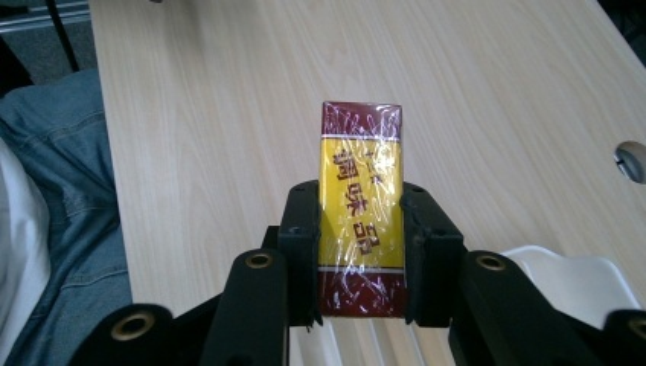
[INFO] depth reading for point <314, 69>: 362 mm
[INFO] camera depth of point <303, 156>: 329 mm
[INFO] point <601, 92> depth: 376 mm
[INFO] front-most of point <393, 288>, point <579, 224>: point <393, 288>
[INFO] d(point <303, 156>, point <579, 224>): 281 mm
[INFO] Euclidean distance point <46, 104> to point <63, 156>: 73 mm
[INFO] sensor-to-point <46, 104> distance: 417 mm
